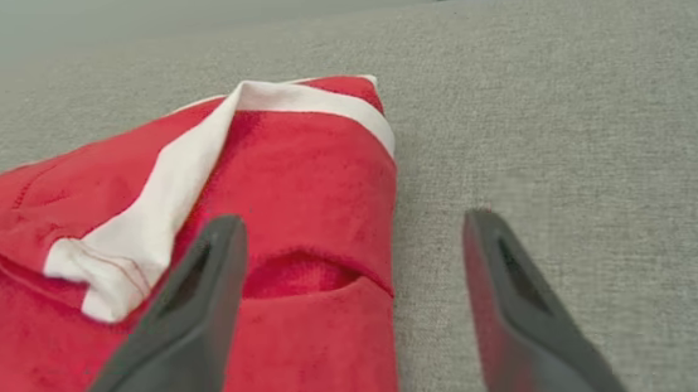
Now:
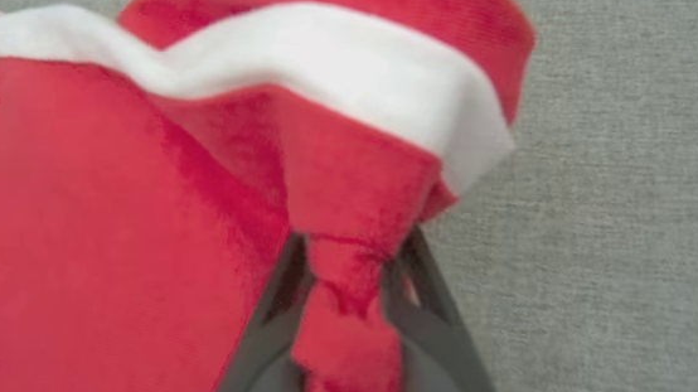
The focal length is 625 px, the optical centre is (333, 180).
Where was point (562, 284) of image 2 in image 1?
[686, 324]
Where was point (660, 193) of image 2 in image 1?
out of view
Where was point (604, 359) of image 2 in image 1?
out of view
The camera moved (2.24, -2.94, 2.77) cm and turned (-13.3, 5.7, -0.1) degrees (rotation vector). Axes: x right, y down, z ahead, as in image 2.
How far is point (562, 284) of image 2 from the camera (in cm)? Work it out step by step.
Match in image 1: (686, 324)
Lens distortion: small
Corrected for the turn = (686, 324) rotated by (13.3, -5.7, 0.1) degrees = (600, 174)
Parallax in y = 174 − 284 = -110 px
Pixels from centre = 174 − 180 = -6 px
Depth = (focal length × move down − pixels from centre × move ahead) / parallax = (625 × (-2.94) − (-6) × 2.77) / (-110) = (-1837.5 − (-16.62)) / (-110) = -1820.88 / (-110) = 16.6 cm
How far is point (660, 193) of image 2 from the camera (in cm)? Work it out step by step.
Match in image 1: out of view, so can't triangulate
Depth by eye ≈ 17.2 cm
